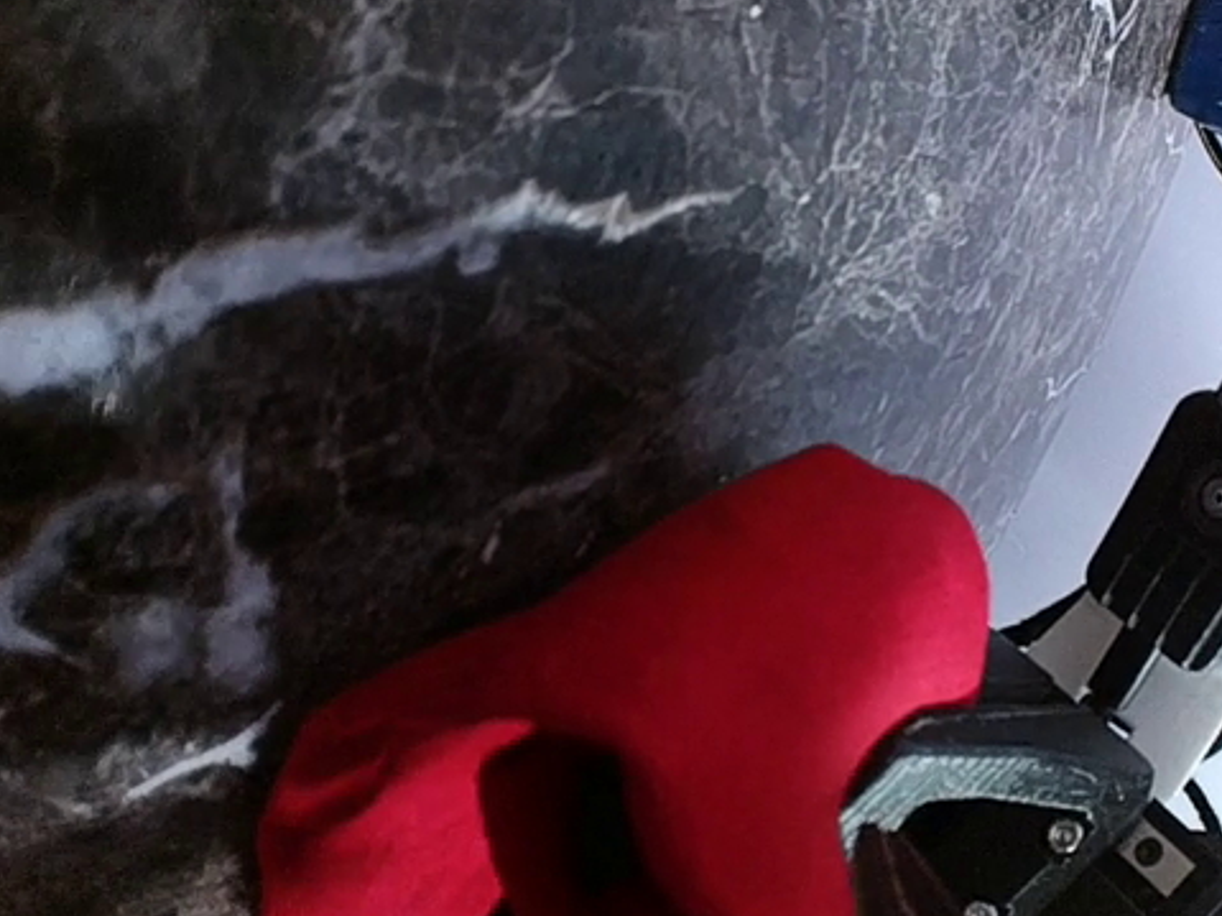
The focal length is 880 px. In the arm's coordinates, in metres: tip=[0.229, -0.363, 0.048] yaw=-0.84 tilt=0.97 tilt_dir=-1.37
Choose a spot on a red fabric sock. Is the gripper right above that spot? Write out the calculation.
Red fabric sock: at (728, 669)
Spot straight below the gripper: (485, 683)
Offset right in the image: about 0.014 m
Offset up in the image: about 0.021 m
Image right, in the arm's axes = (cos(yaw), sin(yaw)) = (cos(-0.84), sin(-0.84)) = (0.667, -0.745)
Image up, in the arm's axes = (-sin(yaw), cos(yaw)) = (0.745, 0.667)
Move = offset right * image right + offset up * image up = 0.014 * (0.667, -0.745) + 0.021 * (0.745, 0.667) = (0.025, 0.004) m
Target = tip + move = (0.229, -0.363) + (0.025, 0.004) = (0.254, -0.359) m
Length of the move = sqrt(0.025^2 + 0.004^2) = 0.025 m
Lined up (within 0.02 m)? 0.025 >= 0.02, so no
